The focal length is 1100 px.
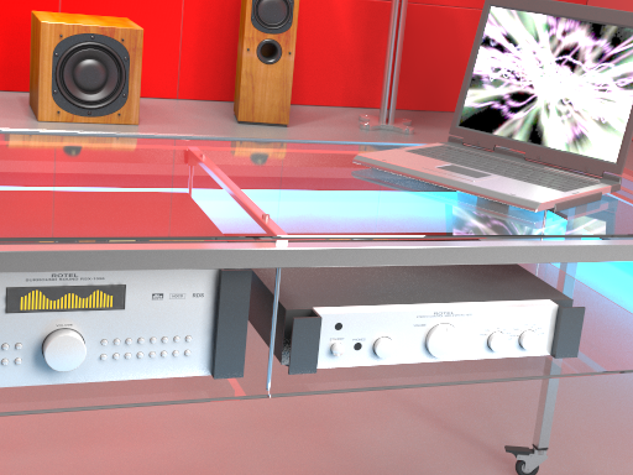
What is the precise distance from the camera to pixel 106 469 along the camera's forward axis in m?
2.16

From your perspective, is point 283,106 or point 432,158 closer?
point 432,158

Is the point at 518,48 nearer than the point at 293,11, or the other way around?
the point at 518,48

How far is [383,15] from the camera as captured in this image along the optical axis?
501 centimetres

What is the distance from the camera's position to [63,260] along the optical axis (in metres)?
1.25

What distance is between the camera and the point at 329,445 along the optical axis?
2.32 meters

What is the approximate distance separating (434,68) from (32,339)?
4.07m

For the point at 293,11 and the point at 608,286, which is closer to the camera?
the point at 608,286

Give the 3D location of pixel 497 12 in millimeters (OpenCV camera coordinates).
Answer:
(316, -393, 1893)

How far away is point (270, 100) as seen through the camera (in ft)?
14.4

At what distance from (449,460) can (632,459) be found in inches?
16.6

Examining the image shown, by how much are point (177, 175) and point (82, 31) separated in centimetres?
261

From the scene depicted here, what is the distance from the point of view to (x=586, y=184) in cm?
169

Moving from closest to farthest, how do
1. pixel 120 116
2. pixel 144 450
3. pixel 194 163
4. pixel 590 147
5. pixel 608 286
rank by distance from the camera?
pixel 194 163 → pixel 590 147 → pixel 144 450 → pixel 608 286 → pixel 120 116

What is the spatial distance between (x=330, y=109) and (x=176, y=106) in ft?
2.41

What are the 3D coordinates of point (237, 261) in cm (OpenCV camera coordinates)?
(-9, 3, 131)

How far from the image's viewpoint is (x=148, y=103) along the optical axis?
184 inches

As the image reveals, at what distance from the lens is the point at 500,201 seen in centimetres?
156

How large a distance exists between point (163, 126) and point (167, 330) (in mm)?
2925

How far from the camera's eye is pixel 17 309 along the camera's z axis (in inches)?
50.8

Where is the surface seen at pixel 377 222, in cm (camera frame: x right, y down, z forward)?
(8, -2, 143)

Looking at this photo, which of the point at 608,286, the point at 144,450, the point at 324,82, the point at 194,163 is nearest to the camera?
the point at 194,163

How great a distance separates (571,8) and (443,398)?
112cm
